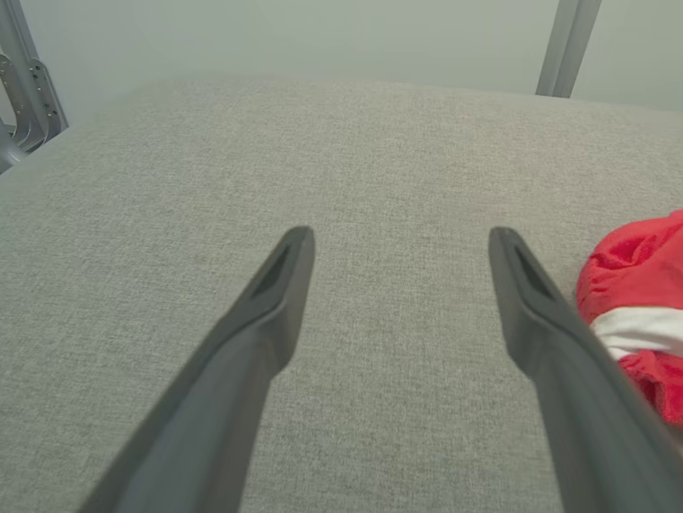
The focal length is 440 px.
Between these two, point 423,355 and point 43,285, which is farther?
point 43,285

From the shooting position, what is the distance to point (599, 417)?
6.1 centimetres

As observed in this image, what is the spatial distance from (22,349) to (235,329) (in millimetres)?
203

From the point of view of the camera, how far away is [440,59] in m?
0.73

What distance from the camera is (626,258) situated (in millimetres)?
215

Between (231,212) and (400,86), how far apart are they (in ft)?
0.88

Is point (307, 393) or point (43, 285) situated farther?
point (43, 285)

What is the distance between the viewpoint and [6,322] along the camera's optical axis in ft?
0.78

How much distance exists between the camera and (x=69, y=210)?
302 mm

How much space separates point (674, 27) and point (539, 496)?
2.645 ft

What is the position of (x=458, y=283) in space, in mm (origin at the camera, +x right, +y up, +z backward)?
(66, -15, -244)

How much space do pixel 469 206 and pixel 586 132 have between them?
0.18m

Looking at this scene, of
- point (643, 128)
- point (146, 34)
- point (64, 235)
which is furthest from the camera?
point (146, 34)

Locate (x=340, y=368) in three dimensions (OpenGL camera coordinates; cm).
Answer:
(0.0, -5.3, -21.4)

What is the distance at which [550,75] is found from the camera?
2.342ft

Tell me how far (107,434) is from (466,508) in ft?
0.50

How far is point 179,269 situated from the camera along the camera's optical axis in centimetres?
25.8

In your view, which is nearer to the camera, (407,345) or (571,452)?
(571,452)

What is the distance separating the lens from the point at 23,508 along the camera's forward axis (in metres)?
0.18

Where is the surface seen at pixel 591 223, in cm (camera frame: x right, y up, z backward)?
(16.8, 2.2, -27.4)

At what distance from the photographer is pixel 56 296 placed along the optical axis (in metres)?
0.25

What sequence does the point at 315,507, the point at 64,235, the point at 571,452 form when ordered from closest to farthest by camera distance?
the point at 571,452 → the point at 315,507 → the point at 64,235

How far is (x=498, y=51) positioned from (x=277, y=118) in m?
0.51
